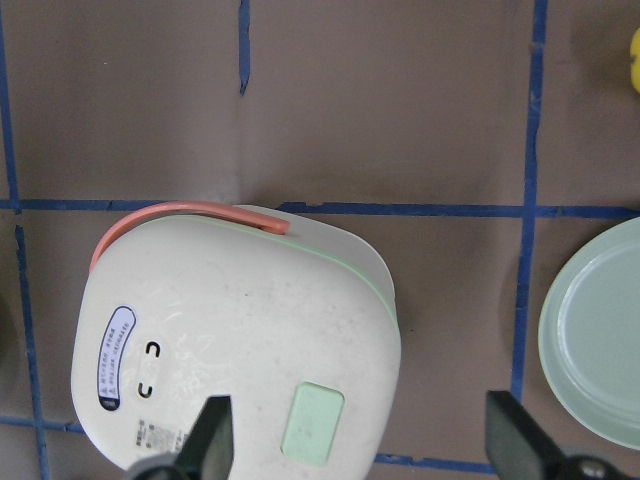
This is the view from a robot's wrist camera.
(1) How far must the end effector move forward until its tips are level with the green button?
A. 6 in B. 3 in
Solution: B. 3 in
(2) The green button right of the gripper?
A. Yes B. No
Solution: B. No
(3) Is moving up or moving down in the wrist cam view what aims the gripper at the green button?
A. down B. up
Solution: A. down
